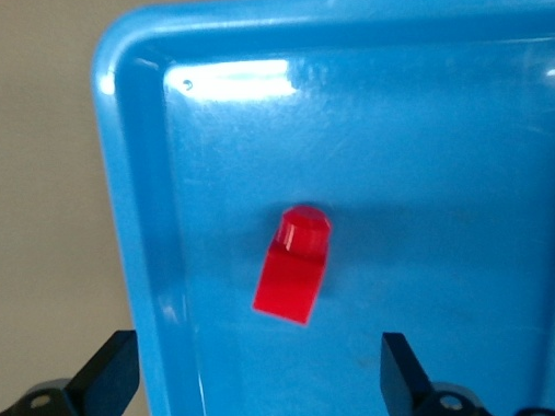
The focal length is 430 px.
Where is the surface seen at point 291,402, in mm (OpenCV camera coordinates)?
(10, 128, 282)

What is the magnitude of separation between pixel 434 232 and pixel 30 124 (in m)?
0.24

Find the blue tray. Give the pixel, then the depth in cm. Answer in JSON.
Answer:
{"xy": [135, 206], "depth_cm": 22.5}

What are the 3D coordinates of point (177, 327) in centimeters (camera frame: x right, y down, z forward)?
(-6.1, 7.4, 26.3)

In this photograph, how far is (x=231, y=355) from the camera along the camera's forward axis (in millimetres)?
277

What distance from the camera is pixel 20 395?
12.73 inches

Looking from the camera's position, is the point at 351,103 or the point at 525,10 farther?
the point at 351,103

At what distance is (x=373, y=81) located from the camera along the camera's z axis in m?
0.21

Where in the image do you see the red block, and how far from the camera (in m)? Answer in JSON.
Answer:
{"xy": [293, 265], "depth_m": 0.215}

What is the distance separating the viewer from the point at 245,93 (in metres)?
0.22

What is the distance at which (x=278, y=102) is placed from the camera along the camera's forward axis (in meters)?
0.22

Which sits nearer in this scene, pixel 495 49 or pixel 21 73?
pixel 495 49

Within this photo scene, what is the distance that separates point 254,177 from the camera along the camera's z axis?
23.7cm

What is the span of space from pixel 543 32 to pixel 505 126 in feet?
0.15

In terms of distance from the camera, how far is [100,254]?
272 mm

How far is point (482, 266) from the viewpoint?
9.15 inches

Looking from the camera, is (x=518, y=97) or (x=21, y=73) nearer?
(x=518, y=97)

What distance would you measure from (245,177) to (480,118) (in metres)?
0.13

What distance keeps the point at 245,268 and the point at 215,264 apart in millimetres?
19
